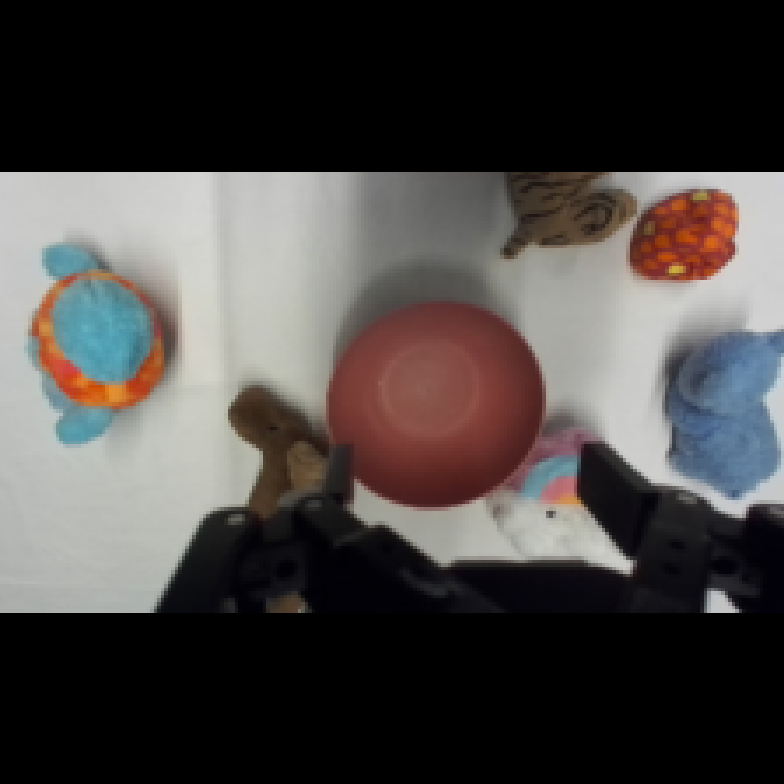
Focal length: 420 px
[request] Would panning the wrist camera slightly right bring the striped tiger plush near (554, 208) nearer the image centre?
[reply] yes
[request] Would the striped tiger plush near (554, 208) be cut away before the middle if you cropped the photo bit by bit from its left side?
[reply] no
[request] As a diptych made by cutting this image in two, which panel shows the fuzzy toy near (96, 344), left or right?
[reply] left
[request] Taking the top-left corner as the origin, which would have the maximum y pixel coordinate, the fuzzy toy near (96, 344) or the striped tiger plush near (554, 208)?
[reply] the fuzzy toy
